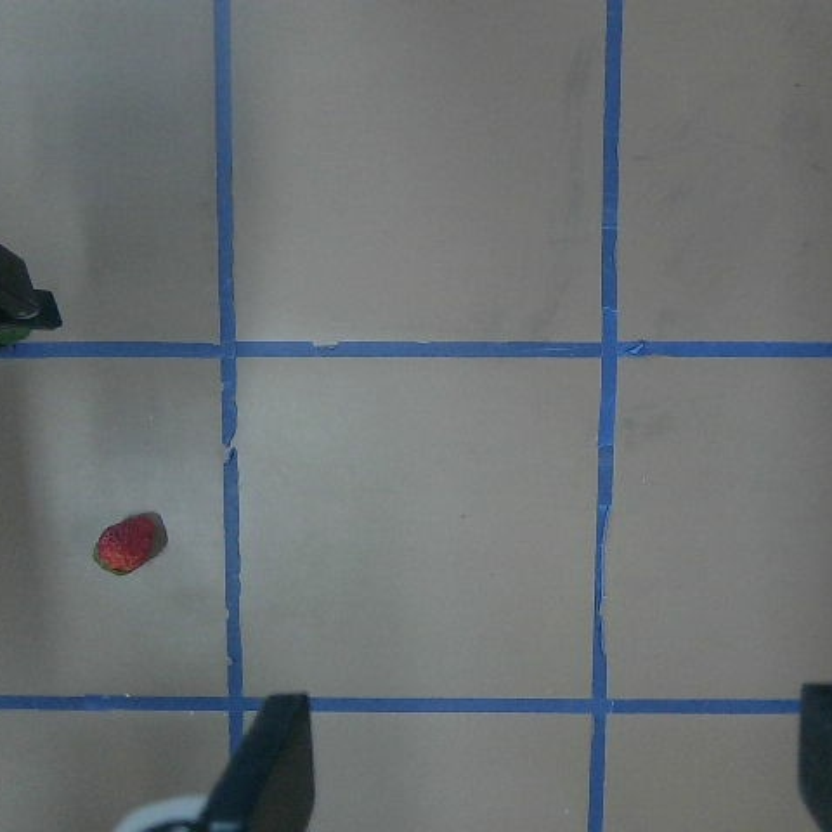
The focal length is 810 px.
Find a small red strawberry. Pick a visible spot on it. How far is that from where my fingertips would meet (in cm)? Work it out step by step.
Where the fingertips would meet: pixel (550, 708), depth ≈ 16.0 cm
Small red strawberry: pixel (134, 541), depth ≈ 50.6 cm
Ahead = object depth − fingertip depth = 50.6 − 16.0 = 34.6 cm
Right of the fingertips ≈ -23.6 cm
Down from the fingertips ≈ 1.9 cm
Straight-line distance = √(ahead² + right² + down²) = √(34.6² + (-23.6)² + 1.9²) = 41.9 cm
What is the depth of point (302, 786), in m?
0.14
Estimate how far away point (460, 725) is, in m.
0.54
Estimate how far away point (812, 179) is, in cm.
50.5
